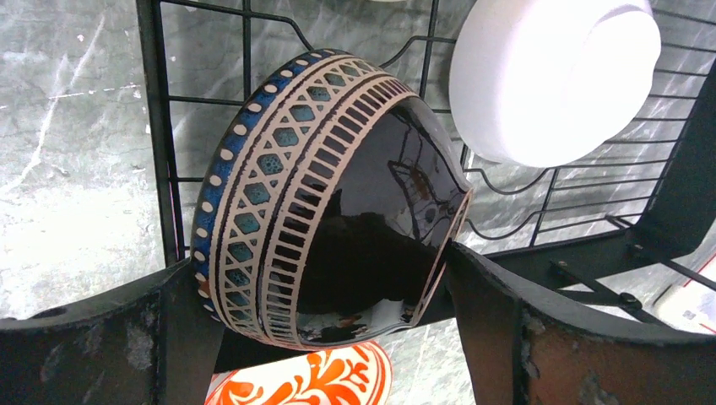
**Question:** The spot at pixel [193, 108] and the spot at pixel [377, 135]: which is further from the camera?
**Answer:** The spot at pixel [193, 108]

**Question:** How far back from the lens is the spot at pixel [368, 214]? No need to be exact.
**Answer:** Roughly 4 inches

**Question:** Depth of the spot at pixel [661, 180] from the viewer? No need to be exact.
**Answer:** Roughly 13 inches

